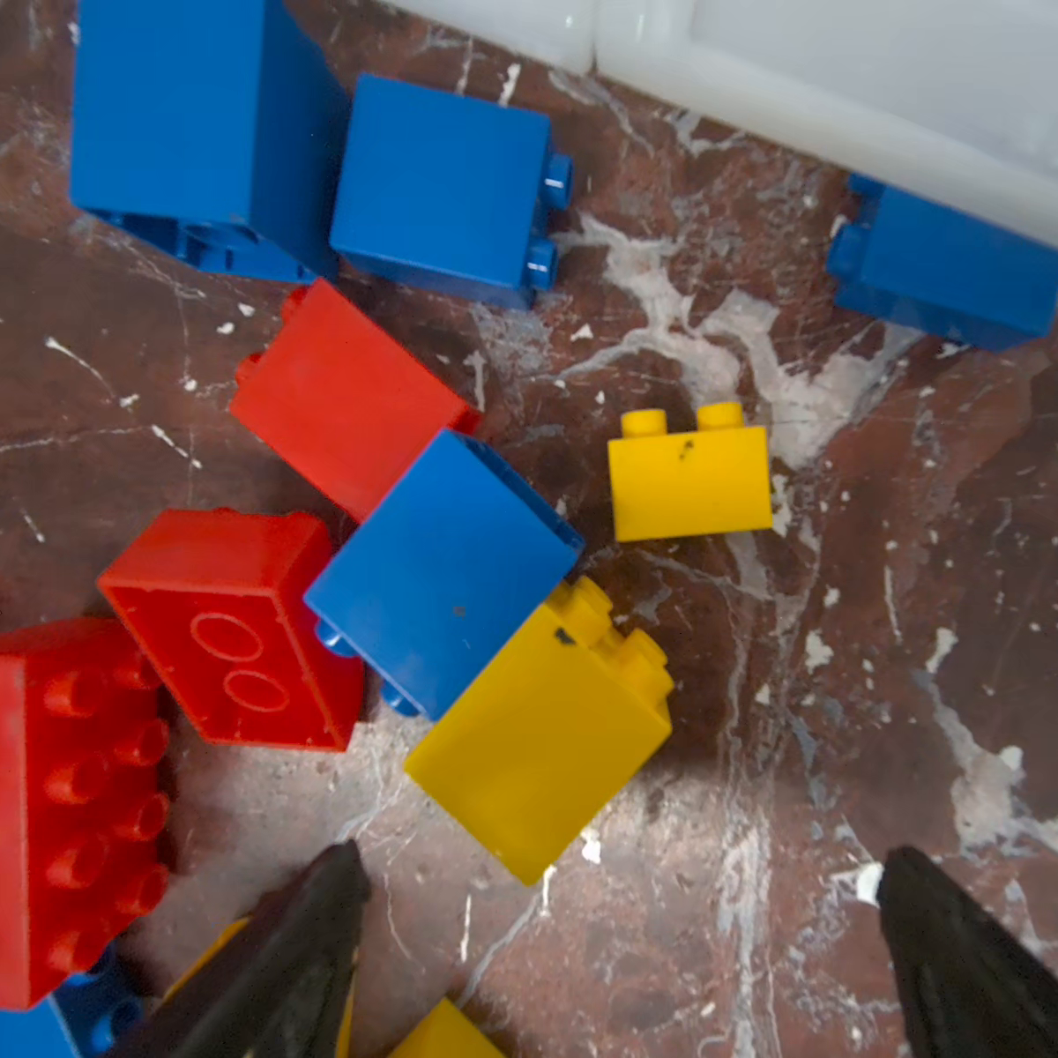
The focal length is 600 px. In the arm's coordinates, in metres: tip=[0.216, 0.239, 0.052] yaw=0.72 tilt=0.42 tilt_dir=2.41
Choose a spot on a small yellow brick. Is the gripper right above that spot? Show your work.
Small yellow brick: pixel (689, 481)
Going straight down, the gripper lands at: (611, 827)
Gap right in the image: about 0.015 m
Gap up in the image: about 0.058 m
Image right, in the arm's axes = (cos(yaw), sin(yaw)) = (cos(0.72), sin(0.72)) = (0.752, 0.659)
Image up, in the arm's axes = (-sin(yaw), cos(yaw)) = (-0.659, 0.752)
Move = gap right * image right + gap up * image up = 0.015 * (0.752, 0.659) + 0.058 * (-0.659, 0.752) = (-0.027, 0.054) m
Goal = tip + move = (0.216, 0.239) + (-0.027, 0.054) = (0.189, 0.293) m
Length of the move = sqrt((-0.027)^2 + 0.054^2) = 0.060 m
Lined up (within 0.02 m)? 0.060 >= 0.02, so no
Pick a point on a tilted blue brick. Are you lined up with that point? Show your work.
Tilted blue brick: pixel (443, 569)
Going straight down, the gripper lands at: (611, 827)
Gap right in the image: about -0.030 m
Gap up in the image: about 0.043 m
Image right, in the arm's axes = (cos(yaw), sin(yaw)) = (cos(0.72), sin(0.72)) = (0.752, 0.659)
Image up, in the arm's axes = (-sin(yaw), cos(yaw)) = (-0.659, 0.752)
Move = gap right * image right + gap up * image up = -0.030 * (0.752, 0.659) + 0.043 * (-0.659, 0.752) = (-0.051, 0.013) m
Goal = tip + move = (0.216, 0.239) + (-0.051, 0.013) = (0.165, 0.252) m
Length of the move = sqrt((-0.051)^2 + 0.013^2) = 0.053 m
Lined up (within 0.02 m)? 0.053 >= 0.02, so no
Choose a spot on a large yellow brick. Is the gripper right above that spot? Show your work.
Large yellow brick: pixel (540, 733)
Going straight down, the gripper lands at: (611, 827)
Gap right in the image: about -0.012 m
Gap up in the image: about 0.016 m
Image right, in the arm's axes = (cos(yaw), sin(yaw)) = (cos(0.72), sin(0.72)) = (0.752, 0.659)
Image up, in the arm's axes = (-sin(yaw), cos(yaw)) = (-0.659, 0.752)
Move = gap right * image right + gap up * image up = -0.012 * (0.752, 0.659) + 0.016 * (-0.659, 0.752) = (-0.020, 0.004) m
Goal = tip + move = (0.216, 0.239) + (-0.020, 0.004) = (0.196, 0.243) m
Length of the move = sqrt((-0.020)^2 + 0.004^2) = 0.02040 m
Lined up (within 0.02 m)? 0.02040 >= 0.02, so no
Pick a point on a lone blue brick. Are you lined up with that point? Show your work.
Lone blue brick: pixel (949, 266)
Going straight down, the gripper lands at: (611, 827)
Gap right in the image: about 0.065 m
Gap up in the image: about 0.097 m
Image right, in the arm's axes = (cos(yaw), sin(yaw)) = (cos(0.72), sin(0.72)) = (0.752, 0.659)
Image up, in the arm's axes = (-sin(yaw), cos(yaw)) = (-0.659, 0.752)
Move = gap right * image right + gap up * image up = 0.065 * (0.752, 0.659) + 0.097 * (-0.659, 0.752) = (-0.015, 0.116) m
Goal = tip + move = (0.216, 0.239) + (-0.015, 0.116) = (0.201, 0.355) m
Length of the move = sqrt((-0.015)^2 + 0.116^2) = 0.117 m
Lined up (within 0.02 m)? 0.117 >= 0.02, so no
